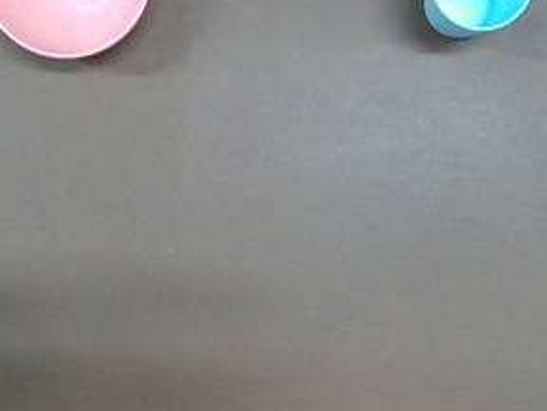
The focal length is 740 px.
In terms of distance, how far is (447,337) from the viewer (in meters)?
0.625

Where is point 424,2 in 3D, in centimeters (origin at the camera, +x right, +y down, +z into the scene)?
(12.5, -16.6, 61.2)

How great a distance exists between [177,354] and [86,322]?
83 mm

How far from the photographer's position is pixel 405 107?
2.027 feet

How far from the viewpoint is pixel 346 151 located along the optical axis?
0.620 meters

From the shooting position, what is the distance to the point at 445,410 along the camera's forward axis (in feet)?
2.060

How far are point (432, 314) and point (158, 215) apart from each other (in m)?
0.248

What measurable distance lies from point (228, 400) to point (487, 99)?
337 millimetres

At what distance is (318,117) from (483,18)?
15.5 cm

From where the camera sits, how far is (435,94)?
0.617 meters

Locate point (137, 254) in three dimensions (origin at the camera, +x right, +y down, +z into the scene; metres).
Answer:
(-0.115, 0.042, 0.628)

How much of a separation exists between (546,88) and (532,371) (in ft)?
0.795

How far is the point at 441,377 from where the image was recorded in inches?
24.67

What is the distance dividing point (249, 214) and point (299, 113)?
0.094m

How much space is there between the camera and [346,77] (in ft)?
2.027

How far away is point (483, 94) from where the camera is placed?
616 millimetres

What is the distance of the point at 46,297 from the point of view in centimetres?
63.2

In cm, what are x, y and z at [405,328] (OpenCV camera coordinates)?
(11.4, 10.6, 62.6)
